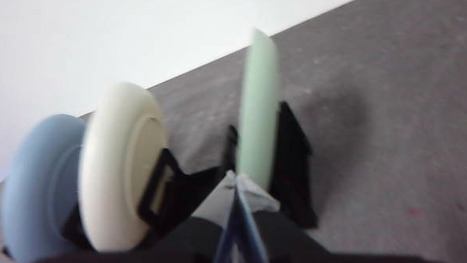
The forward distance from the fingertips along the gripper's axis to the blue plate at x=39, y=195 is 22.4 cm.
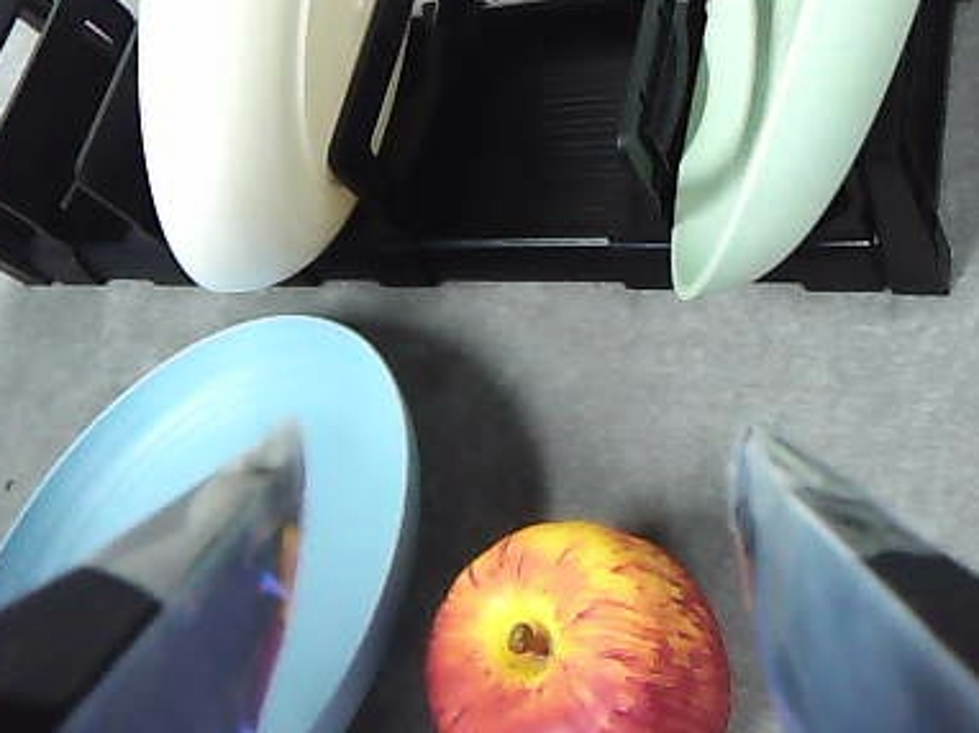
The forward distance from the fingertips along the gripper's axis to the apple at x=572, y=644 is 10.1 cm.
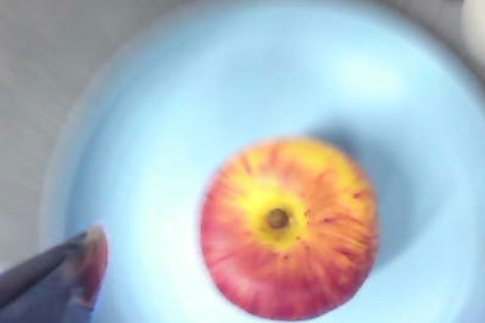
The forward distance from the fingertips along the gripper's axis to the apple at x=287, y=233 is 4.8 cm.
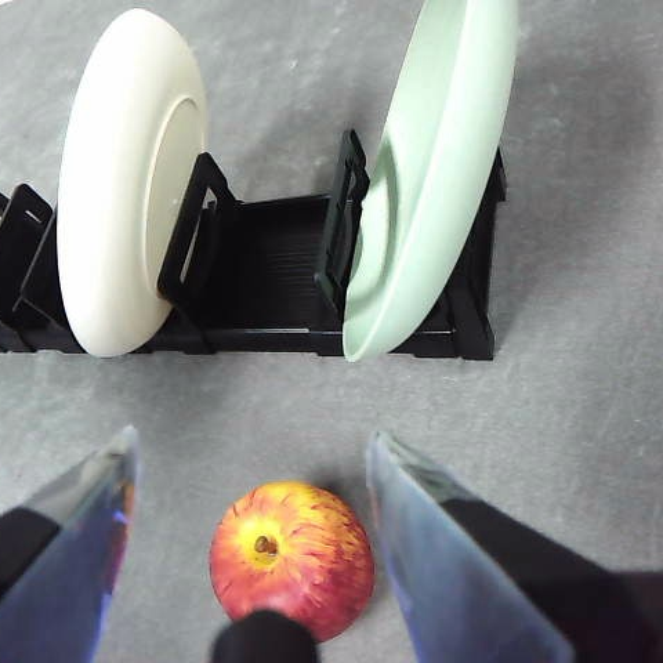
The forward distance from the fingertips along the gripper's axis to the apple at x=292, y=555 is 9.8 cm.
